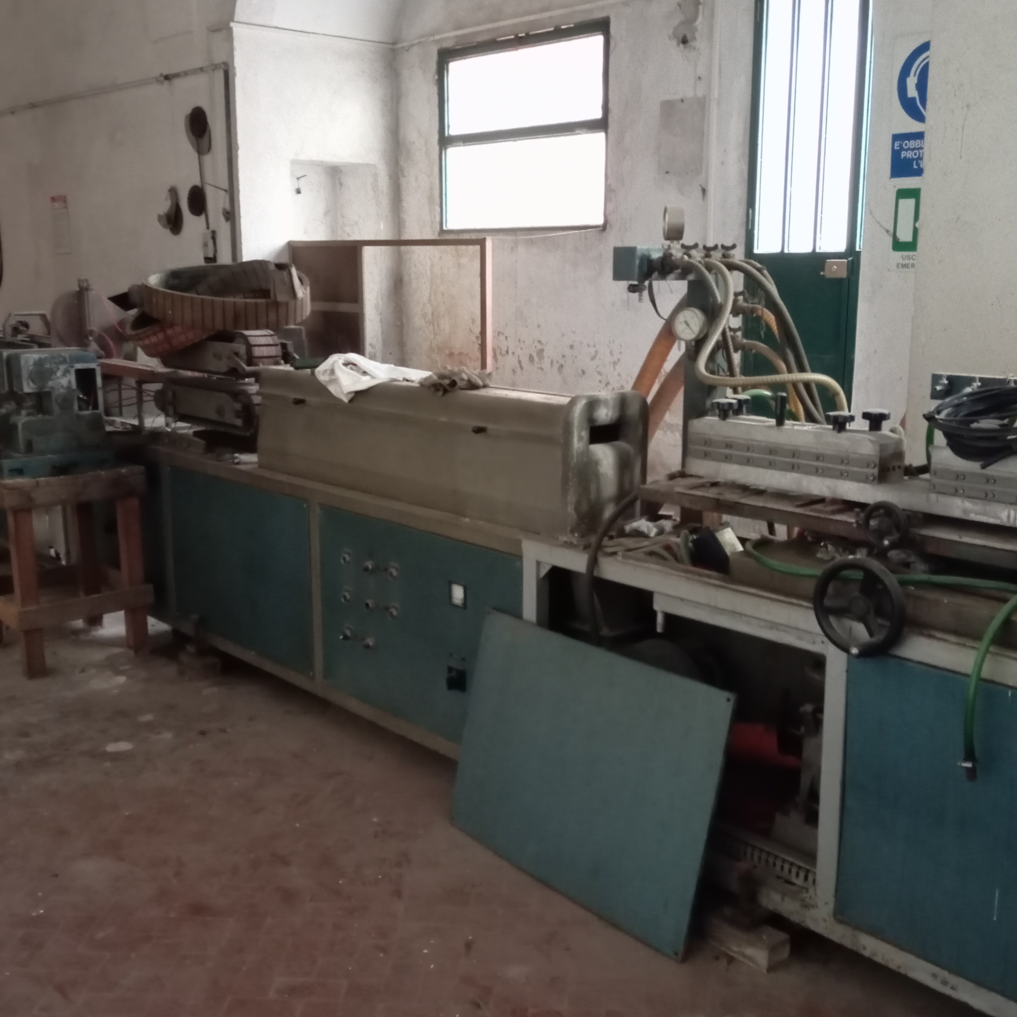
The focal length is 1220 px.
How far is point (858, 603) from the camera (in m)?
2.436
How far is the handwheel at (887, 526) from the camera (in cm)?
261.8
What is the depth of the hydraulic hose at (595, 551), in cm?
319.9
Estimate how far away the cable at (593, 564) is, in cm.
319.9
